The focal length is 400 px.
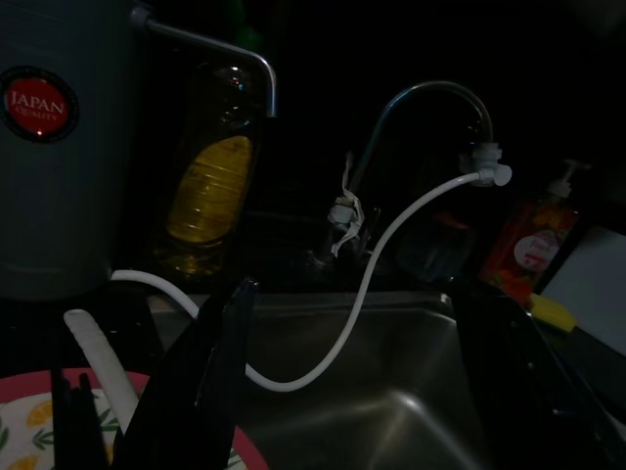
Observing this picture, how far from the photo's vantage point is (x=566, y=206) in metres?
0.66

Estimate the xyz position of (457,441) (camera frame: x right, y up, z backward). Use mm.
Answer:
(219, -330, -623)

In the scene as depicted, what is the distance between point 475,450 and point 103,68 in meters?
0.68

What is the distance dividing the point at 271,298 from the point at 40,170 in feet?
0.93

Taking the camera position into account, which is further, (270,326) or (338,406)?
(338,406)

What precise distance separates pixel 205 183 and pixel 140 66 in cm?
15.2

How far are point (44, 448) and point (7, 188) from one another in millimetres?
174

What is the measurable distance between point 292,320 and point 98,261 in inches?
9.63

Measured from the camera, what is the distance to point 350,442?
575 mm

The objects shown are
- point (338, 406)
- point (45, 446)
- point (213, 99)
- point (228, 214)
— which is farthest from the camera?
point (338, 406)

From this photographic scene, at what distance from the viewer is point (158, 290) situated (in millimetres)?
406

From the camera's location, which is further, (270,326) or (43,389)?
(270,326)

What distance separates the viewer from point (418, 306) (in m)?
0.65

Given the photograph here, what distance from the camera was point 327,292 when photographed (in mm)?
543

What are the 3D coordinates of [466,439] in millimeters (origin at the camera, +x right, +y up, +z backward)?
(232, -325, -619)

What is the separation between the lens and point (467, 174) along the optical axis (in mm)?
505

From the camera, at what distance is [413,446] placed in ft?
2.01

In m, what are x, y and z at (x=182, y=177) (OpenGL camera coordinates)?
(-0.142, 0.057, -0.415)

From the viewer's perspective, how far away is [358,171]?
53.3 cm

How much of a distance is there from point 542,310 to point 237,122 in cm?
61.5

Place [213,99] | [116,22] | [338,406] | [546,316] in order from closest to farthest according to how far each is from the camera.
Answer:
[116,22], [213,99], [338,406], [546,316]

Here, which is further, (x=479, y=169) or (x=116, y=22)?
(x=479, y=169)

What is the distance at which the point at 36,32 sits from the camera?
0.24 meters
